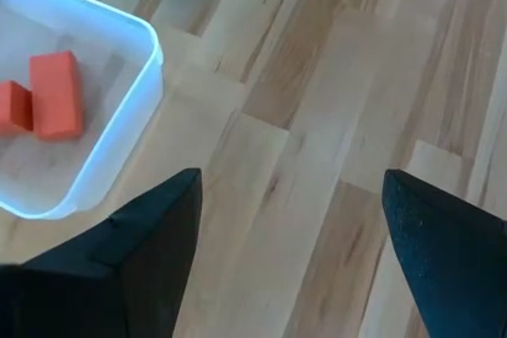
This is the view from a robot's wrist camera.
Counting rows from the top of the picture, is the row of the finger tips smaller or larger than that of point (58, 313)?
smaller
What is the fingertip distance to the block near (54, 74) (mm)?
~231 mm
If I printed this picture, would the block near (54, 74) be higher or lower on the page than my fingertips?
higher
